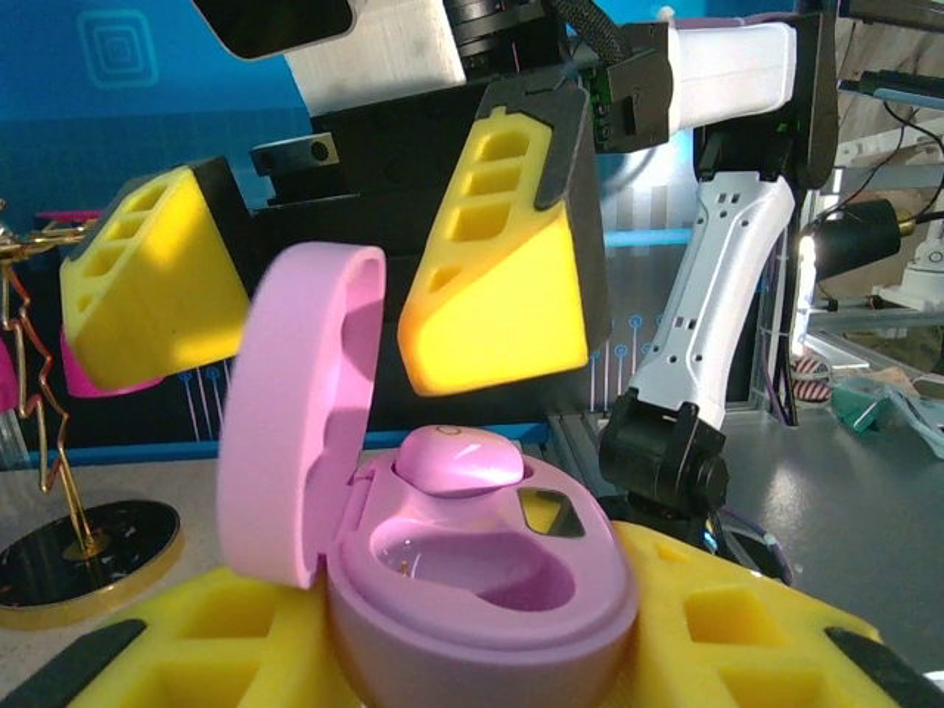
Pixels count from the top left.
The longest side of the seated earbud is approximately 0.021 metres.
From the charging case at x=460, y=605 to the seated earbud at x=447, y=460 it is 0.026 metres.
Looking through the camera, the charging case is about 0.067 metres away.
